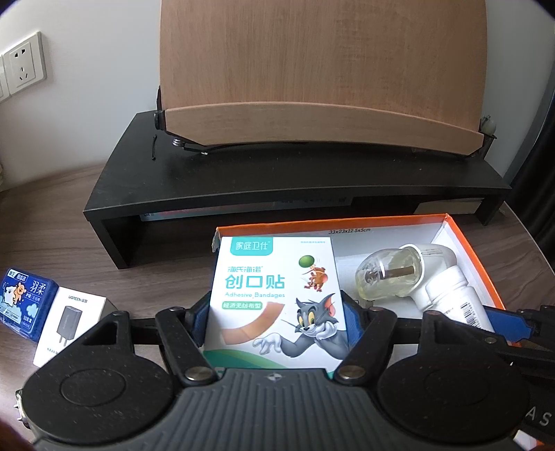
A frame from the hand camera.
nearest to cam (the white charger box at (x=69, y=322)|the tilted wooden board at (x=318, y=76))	The white charger box
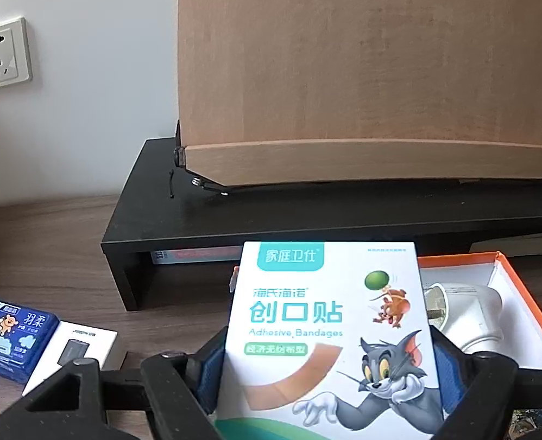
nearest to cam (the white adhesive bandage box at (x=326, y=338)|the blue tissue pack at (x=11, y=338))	The white adhesive bandage box
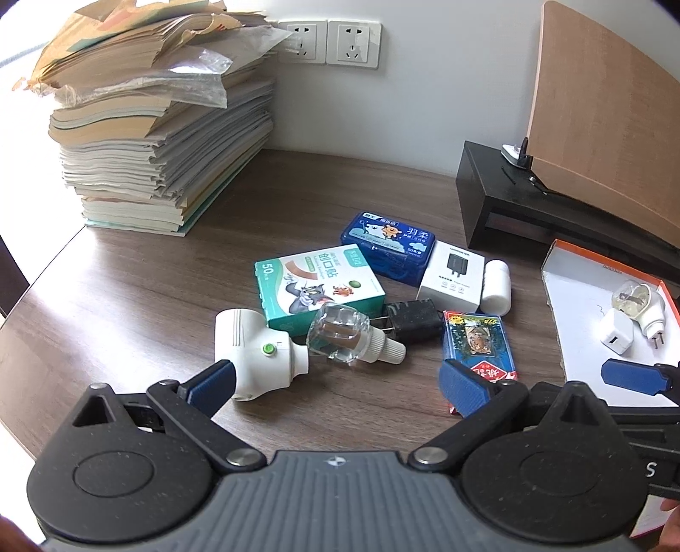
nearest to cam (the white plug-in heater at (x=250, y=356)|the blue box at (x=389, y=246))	The white plug-in heater
